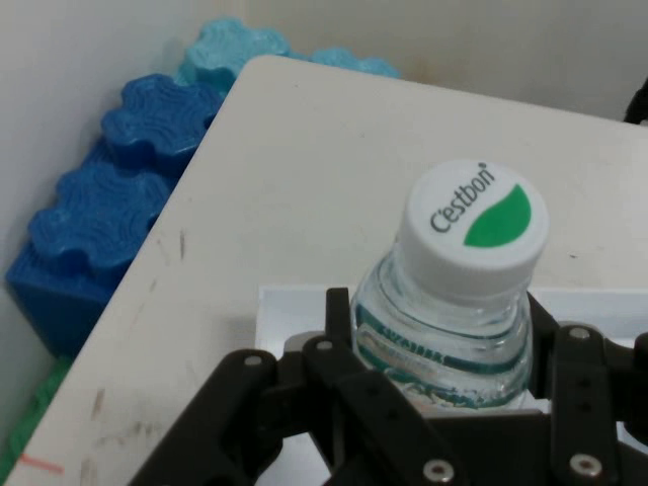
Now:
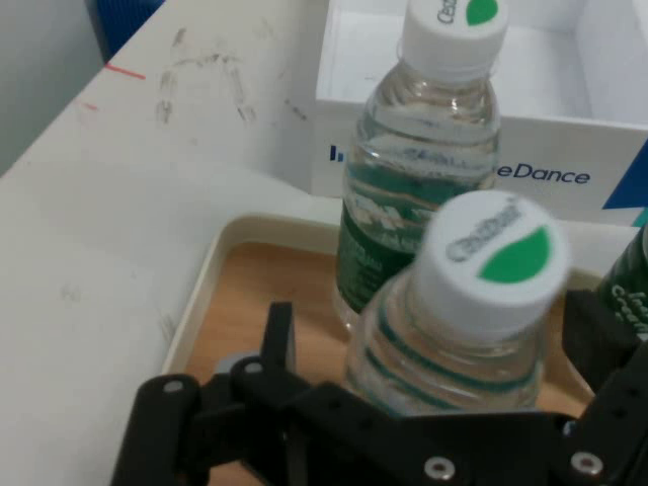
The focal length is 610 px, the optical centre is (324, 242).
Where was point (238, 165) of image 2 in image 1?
out of view
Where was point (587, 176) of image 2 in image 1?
out of view
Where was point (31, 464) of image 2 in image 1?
out of view
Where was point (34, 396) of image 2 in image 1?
out of view
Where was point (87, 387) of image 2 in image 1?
out of view
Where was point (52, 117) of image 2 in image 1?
out of view
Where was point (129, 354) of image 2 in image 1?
out of view
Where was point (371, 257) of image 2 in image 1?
out of view
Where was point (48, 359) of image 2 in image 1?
out of view
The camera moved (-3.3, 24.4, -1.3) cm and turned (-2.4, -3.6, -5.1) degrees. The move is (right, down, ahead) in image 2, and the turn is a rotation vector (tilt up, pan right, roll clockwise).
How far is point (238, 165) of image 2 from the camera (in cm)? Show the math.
Same point in image 1: out of view, so can't triangulate
Depth by eye ≈ 40.0 cm
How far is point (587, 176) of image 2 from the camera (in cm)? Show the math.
Same point in image 1: out of view, so can't triangulate
Depth by eye ≈ 35.4 cm
